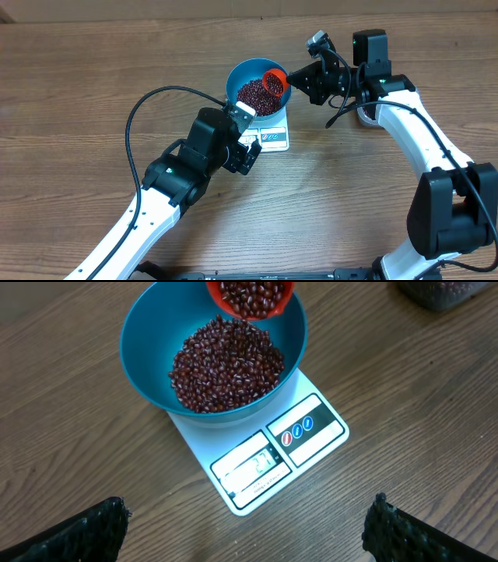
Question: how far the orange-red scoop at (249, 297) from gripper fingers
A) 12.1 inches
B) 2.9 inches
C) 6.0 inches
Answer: C) 6.0 inches

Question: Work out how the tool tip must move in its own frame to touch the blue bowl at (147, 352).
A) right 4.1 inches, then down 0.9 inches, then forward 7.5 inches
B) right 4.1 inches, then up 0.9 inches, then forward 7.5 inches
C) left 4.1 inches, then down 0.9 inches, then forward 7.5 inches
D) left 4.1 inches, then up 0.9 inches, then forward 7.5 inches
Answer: D) left 4.1 inches, then up 0.9 inches, then forward 7.5 inches

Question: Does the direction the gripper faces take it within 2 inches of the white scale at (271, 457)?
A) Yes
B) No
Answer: B) No

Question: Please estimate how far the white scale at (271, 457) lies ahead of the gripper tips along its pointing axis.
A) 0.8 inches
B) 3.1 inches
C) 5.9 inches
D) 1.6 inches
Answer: C) 5.9 inches

